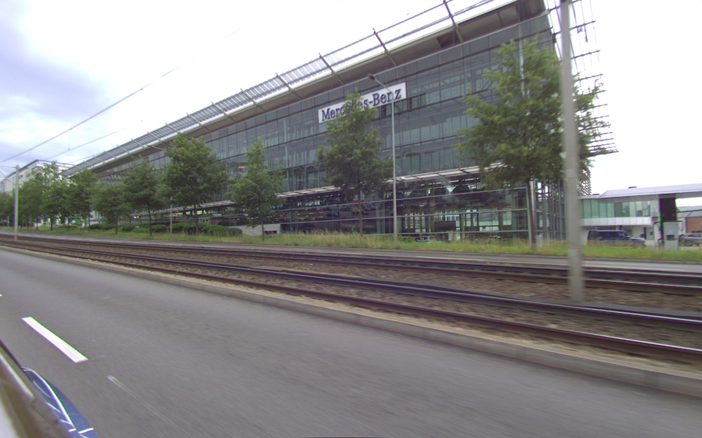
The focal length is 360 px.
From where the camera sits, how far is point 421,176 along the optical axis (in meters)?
36.7

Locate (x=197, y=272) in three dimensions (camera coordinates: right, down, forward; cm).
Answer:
(-503, 181, 1241)

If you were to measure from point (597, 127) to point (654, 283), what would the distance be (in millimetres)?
14354

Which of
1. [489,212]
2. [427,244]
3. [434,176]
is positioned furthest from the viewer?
[434,176]

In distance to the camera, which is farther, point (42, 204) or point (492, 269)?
point (42, 204)

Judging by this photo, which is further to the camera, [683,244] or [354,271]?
[683,244]

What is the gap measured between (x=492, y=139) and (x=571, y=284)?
572 inches

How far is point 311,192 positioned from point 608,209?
37.4m

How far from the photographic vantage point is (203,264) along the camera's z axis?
14484 mm

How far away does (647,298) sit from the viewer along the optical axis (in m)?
6.40

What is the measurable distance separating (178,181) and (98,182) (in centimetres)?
2524

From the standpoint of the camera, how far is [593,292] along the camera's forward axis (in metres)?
6.81

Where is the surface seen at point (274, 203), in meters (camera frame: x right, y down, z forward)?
(-7.14, -1.38, 36.69)

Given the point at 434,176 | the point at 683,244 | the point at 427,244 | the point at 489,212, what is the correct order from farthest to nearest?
the point at 434,176
the point at 489,212
the point at 427,244
the point at 683,244

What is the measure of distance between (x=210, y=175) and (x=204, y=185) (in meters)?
4.33

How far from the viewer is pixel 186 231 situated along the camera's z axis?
180ft

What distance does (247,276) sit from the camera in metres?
11.1

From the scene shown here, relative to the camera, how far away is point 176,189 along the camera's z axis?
142 feet

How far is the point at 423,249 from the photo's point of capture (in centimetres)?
2371

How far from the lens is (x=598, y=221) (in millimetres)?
45659

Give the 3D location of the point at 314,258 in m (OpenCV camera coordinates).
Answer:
(-1.23, 1.61, 14.56)

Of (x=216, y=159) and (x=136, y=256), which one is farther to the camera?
(x=216, y=159)

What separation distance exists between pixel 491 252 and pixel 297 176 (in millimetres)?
36845
